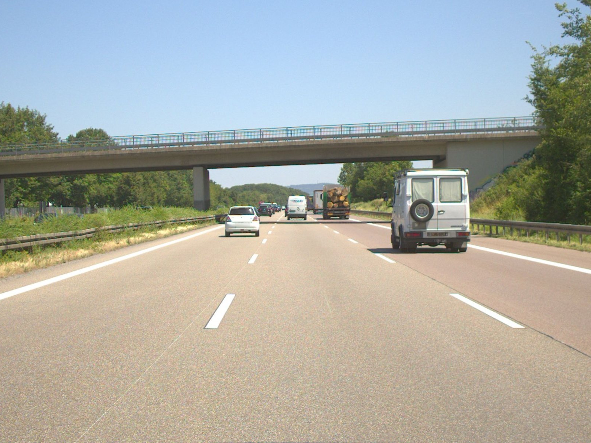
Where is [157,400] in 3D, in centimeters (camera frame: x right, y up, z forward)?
(-107, -139, 988)

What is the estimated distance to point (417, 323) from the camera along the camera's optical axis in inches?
637

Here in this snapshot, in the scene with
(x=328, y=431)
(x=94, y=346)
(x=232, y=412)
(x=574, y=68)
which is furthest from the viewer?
(x=574, y=68)

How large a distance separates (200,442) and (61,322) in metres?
8.80

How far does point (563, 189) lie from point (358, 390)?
55.2 metres

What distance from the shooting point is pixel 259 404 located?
968 cm

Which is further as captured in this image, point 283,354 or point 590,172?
point 590,172

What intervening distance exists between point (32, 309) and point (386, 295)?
594 cm

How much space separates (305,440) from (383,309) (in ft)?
33.6

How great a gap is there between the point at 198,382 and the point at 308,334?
417 cm

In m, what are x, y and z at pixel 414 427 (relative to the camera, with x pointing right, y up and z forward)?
(0.81, -1.40, 8.66)

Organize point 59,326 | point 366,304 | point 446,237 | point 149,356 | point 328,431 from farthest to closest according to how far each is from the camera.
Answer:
point 446,237, point 366,304, point 59,326, point 149,356, point 328,431

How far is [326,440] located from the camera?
8.19m

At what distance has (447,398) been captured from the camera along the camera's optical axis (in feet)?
32.7

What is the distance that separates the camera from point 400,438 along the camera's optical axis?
27.3ft

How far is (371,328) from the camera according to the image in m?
15.6

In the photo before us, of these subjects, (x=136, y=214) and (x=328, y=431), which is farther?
(x=136, y=214)

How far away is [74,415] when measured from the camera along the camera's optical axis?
9.16 meters

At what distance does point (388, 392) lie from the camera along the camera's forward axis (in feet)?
33.7

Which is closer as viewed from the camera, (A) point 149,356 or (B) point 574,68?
(A) point 149,356

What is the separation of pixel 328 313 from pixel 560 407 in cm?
816

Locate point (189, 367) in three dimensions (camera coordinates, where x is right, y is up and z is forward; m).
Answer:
(-0.99, -1.36, 11.86)

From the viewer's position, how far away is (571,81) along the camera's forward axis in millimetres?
61741
